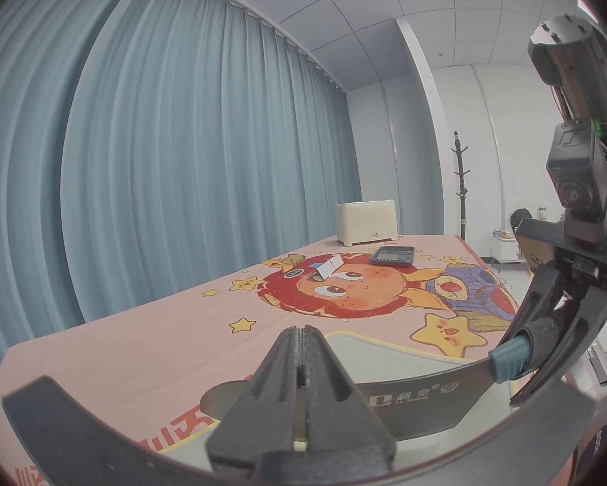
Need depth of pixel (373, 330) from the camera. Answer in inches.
Approx. 8.1 in
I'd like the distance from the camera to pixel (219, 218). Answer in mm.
Approx. 982 mm
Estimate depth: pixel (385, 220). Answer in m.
Approx. 0.676 m
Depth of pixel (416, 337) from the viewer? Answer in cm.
Approx. 17.9 cm
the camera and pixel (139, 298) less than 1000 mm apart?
Yes
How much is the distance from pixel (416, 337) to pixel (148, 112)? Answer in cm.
Approx. 120.6 cm
